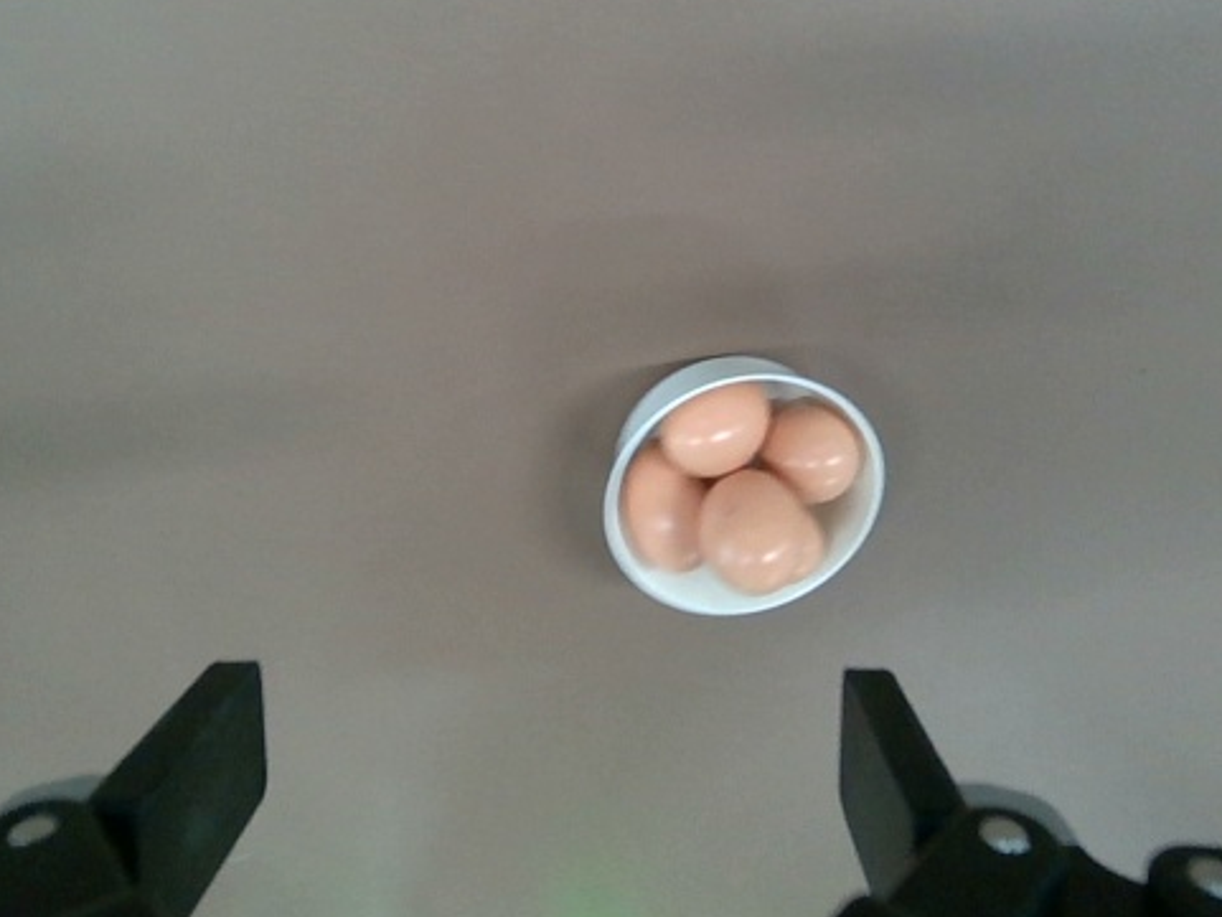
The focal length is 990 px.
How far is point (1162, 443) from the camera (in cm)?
48.7
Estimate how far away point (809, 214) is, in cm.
41.5
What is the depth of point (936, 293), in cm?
43.7
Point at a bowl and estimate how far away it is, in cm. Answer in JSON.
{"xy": [697, 593], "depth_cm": 43.4}
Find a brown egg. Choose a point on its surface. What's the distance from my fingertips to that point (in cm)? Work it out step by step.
Where the fingertips would meet: at (561, 689), depth ≈ 16.4 cm
Brown egg: at (758, 532), depth ≈ 40.0 cm
Forward = object depth - fingertip depth = 40.0 - 16.4 = 23.6 cm
Right of the fingertips ≈ 6.5 cm
Down from the fingertips ≈ 2.2 cm
Straight-line distance = √(forward² + right² + down²) = √(23.6² + 6.5² + 2.2²) = 24.6 cm
